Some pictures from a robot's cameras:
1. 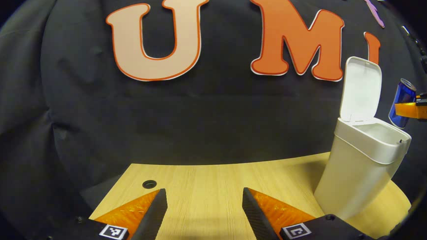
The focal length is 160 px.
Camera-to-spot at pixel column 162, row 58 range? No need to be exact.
387 millimeters
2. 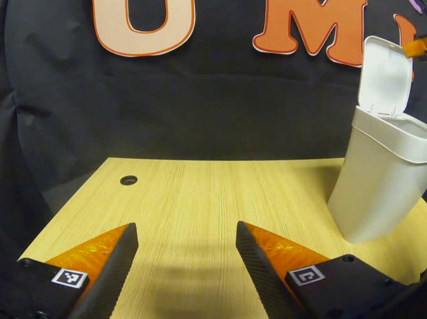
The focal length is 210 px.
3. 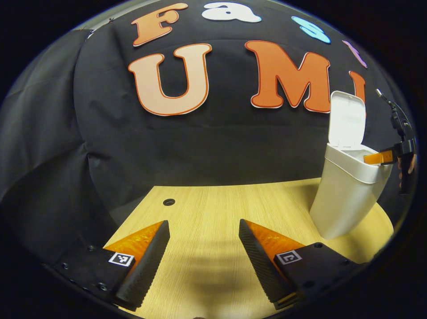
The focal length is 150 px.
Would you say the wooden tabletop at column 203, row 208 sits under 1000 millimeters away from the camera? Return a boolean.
true
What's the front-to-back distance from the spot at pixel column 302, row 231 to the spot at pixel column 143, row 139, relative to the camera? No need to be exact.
173 millimeters
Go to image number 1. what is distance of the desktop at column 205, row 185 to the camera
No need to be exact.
483 millimeters
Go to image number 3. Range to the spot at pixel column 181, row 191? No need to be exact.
623 millimeters
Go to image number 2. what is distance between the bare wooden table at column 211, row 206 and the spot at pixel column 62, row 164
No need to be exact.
498 millimeters
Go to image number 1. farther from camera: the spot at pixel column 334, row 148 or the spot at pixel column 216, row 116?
the spot at pixel column 216, row 116
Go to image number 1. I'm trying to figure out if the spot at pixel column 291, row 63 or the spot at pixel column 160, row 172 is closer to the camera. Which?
the spot at pixel column 291, row 63
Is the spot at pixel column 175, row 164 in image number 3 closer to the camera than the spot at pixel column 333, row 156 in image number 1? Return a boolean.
false
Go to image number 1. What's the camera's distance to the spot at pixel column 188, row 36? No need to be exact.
362 millimeters
